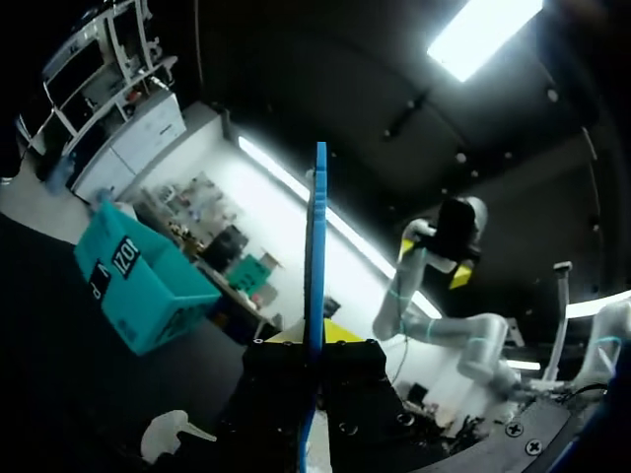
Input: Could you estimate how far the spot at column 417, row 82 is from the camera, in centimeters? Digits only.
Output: 139.2
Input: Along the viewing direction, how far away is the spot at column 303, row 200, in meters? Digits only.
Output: 3.533
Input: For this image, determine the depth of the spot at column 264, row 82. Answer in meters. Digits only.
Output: 2.530
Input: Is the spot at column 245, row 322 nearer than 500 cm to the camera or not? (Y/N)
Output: Y.
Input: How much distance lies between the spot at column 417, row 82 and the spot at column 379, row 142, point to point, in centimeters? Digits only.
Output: 103.8
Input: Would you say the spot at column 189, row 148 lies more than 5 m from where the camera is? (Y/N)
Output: N.
